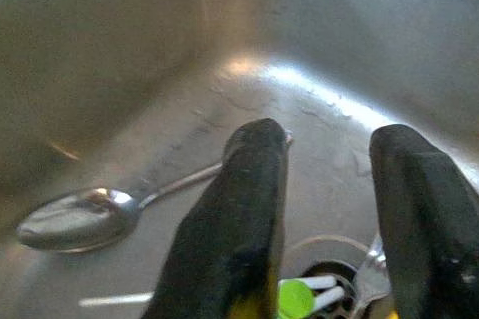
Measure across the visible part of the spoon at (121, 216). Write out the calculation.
Real size ≈ 3.3 cm
Opposite edges: (116, 189), (126, 236)
Size in pixels = sqrt((126 - 116)^2 + (236 - 189)^2) = 48 px
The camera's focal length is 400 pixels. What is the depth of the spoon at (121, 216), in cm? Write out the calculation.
Distance from the camera = focal length * real size / size in pixels = 400 * 3.3 / 48 = 27.5 cm
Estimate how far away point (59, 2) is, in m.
0.20
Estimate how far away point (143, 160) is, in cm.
29.0
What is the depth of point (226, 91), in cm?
32.4
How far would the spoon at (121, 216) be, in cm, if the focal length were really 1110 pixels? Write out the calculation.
Distance from the camera = focal length * real size / size in pixels = 1110 * 3.3 / 48 = 76.3 cm
